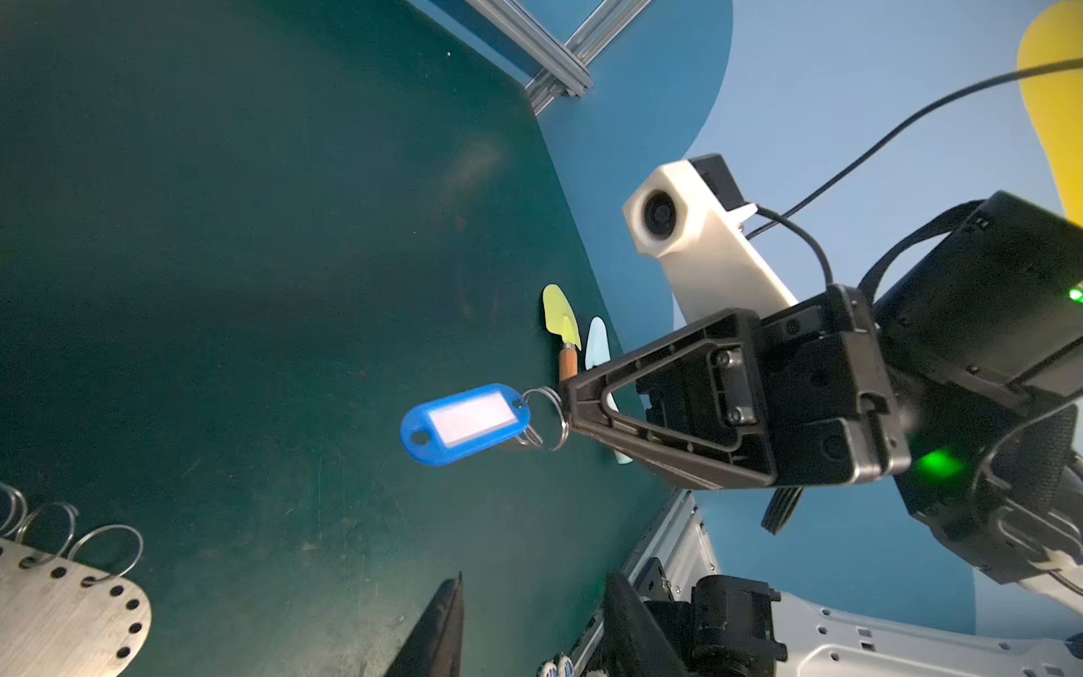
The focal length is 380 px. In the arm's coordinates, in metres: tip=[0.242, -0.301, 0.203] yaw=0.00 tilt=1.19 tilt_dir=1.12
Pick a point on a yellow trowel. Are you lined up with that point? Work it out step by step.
Yellow trowel: at (562, 322)
Going straight down, the gripper lands at: (268, 604)
Offset right in the image ≈ 0.246 m
Offset up in the image ≈ 0.295 m
Image right, in the arm's axes = (cos(yaw), sin(yaw)) = (cos(0.00), sin(0.00)) = (1.000, 0.000)
Image up, in the arm's axes = (-sin(yaw), cos(yaw)) = (0.000, 1.000)
Move = offset right × image right + offset up × image up = 0.246 × (1.000, 0.000) + 0.295 × (0.000, 1.000) = (0.246, 0.295) m
New position = tip + move = (0.242, -0.301) + (0.246, 0.295) = (0.488, -0.006) m
Distance to move = √(0.246² + 0.295²) = 0.384 m
Lined up (within 0.02 m)? 0.384 ≥ 0.02, so no
